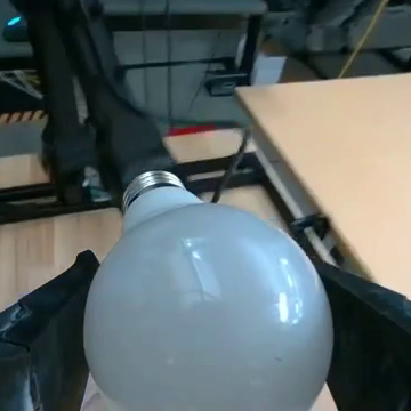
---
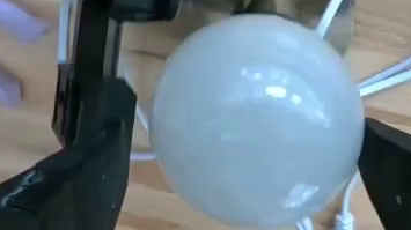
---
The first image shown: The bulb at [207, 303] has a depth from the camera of 7cm.
